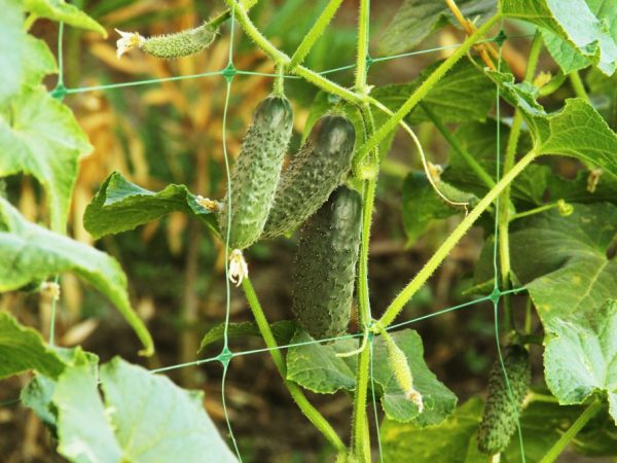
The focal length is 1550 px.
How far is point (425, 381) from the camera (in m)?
1.09
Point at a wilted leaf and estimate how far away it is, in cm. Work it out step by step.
Position in the image: (138, 206)
Edges: (85, 209), (211, 212)
Apparent size = √((211 − 85)² + (212 − 209)²) = 126 px
Physical size ≈ 8.4 cm
Distance from the camera = focal length × physical size / apparent size = 1550 × 8.4 / 126 = 103.3 cm
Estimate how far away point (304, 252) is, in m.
1.02
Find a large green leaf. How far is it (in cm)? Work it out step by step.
Position in the image: (342, 375)
Edges: (289, 352), (456, 397)
Apparent size = √((456 − 289)² + (397 − 352)²) = 173 px
Physical size ≈ 11.7 cm
Distance from the camera = focal length × physical size / apparent size = 1550 × 11.7 / 173 = 104.8 cm
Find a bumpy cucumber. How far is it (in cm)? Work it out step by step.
Position in the image: (257, 172)
Edges: (234, 248), (279, 97)
Apparent size = √((279 − 234)² + (248 − 97)²) = 158 px
Physical size ≈ 9.7 cm
Distance from the camera = focal length × physical size / apparent size = 1550 × 9.7 / 158 = 95.2 cm
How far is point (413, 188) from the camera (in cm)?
131.3
